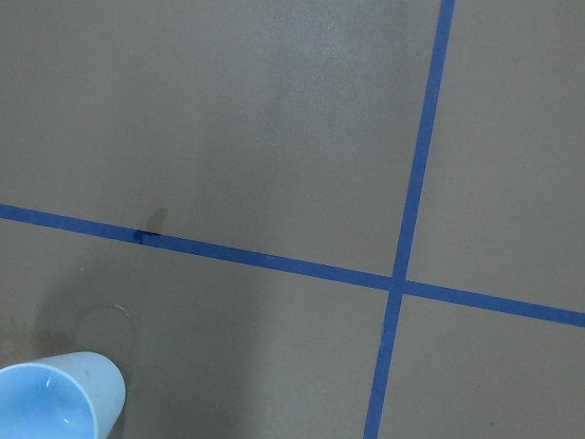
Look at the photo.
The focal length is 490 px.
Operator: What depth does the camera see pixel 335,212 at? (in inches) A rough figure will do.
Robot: 14 in
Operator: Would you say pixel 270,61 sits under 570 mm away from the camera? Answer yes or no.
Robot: yes
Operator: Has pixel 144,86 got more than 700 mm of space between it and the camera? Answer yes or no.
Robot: no
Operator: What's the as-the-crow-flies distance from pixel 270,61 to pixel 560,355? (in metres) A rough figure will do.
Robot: 0.30 m
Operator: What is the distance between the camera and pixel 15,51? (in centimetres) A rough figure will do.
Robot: 36 cm
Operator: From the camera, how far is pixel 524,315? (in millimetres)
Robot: 354 mm
